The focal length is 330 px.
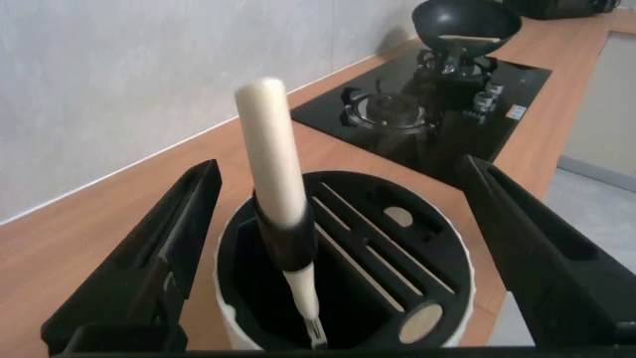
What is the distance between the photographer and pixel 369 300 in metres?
0.15

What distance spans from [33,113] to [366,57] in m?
0.89

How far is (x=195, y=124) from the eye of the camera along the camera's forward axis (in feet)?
2.09

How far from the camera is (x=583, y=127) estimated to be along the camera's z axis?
150.4 cm

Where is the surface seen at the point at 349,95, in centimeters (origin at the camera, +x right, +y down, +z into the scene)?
(7.6, -20.9, 77.9)

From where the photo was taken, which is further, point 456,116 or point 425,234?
point 456,116

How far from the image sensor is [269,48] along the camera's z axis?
2.331 ft

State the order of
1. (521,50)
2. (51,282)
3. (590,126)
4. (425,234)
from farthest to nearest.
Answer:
1. (590,126)
2. (521,50)
3. (51,282)
4. (425,234)

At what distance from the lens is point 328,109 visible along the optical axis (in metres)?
0.74

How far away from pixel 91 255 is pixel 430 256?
41.6 centimetres

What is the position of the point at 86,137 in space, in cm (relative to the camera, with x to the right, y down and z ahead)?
(-35.9, -6.9, 49.2)

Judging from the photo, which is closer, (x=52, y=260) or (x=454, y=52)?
(x=52, y=260)

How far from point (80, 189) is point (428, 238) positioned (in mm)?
543

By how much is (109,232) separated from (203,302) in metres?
0.19

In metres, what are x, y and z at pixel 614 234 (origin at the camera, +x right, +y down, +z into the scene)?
(1.333, 0.235, 1.420)

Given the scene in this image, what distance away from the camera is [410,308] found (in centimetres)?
14.0

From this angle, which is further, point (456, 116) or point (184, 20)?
point (456, 116)

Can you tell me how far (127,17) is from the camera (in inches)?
18.40

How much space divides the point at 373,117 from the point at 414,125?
3.54 inches

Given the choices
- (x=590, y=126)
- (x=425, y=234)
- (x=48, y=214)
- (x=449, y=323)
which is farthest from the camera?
(x=590, y=126)

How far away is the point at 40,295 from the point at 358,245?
1.269ft

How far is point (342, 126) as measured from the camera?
2.222ft

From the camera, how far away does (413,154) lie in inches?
23.69
